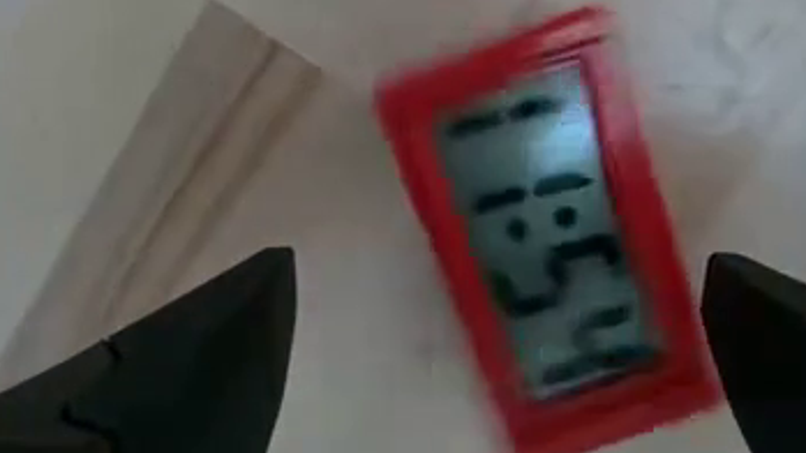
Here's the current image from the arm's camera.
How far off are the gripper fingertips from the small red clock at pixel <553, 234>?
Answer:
Around 1.0 centimetres, I'd say.
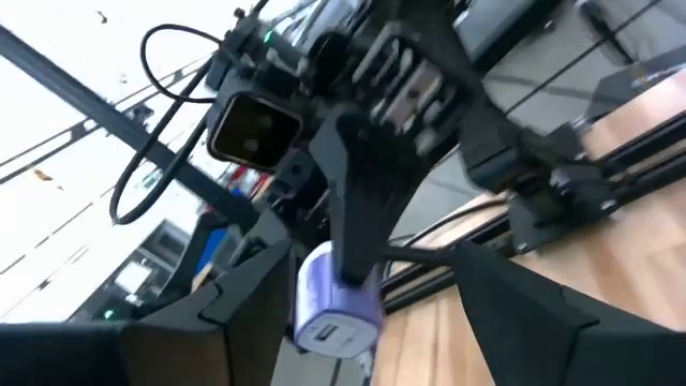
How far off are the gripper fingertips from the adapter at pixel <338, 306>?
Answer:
Around 2.5 centimetres, I'd say.
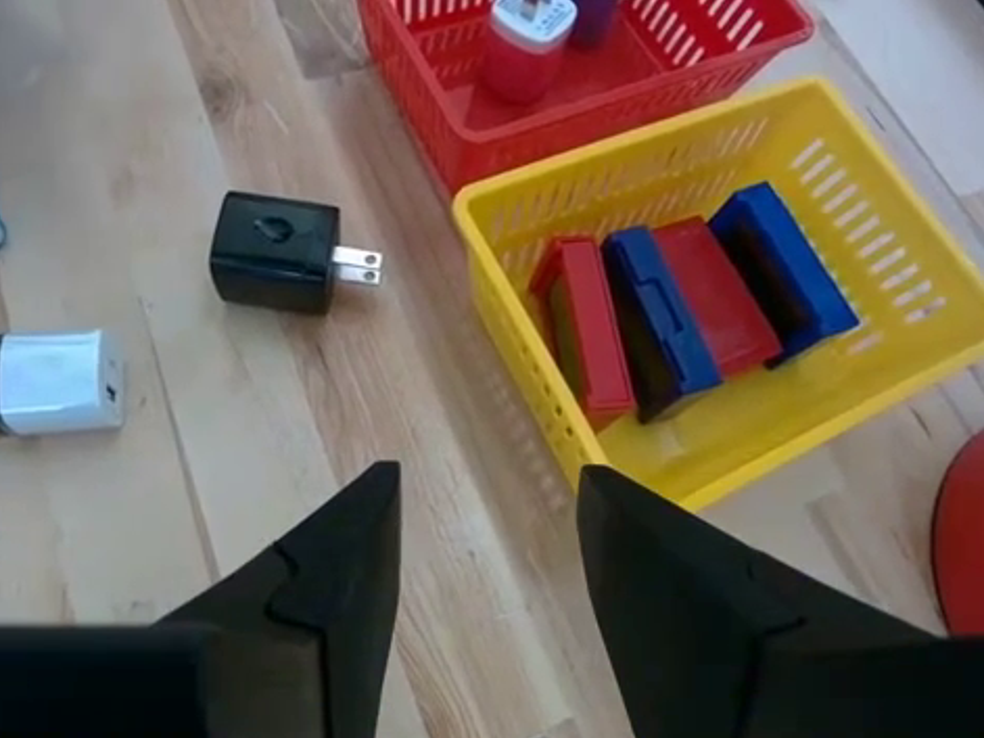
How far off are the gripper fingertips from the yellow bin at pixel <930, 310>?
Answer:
Around 20.6 centimetres, I'd say.
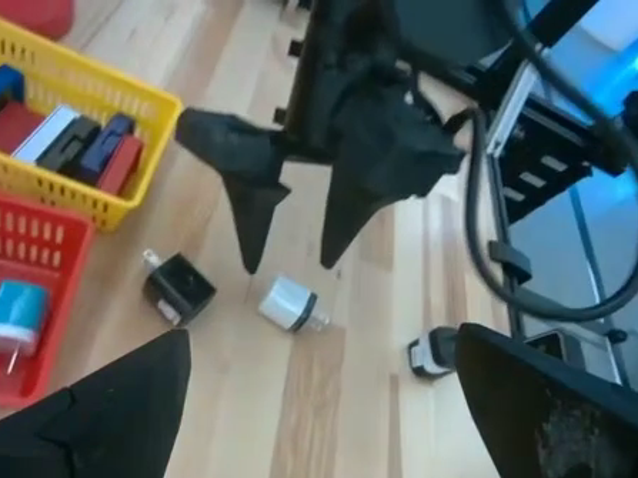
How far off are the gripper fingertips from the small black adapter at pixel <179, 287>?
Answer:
Around 21.2 centimetres, I'd say.
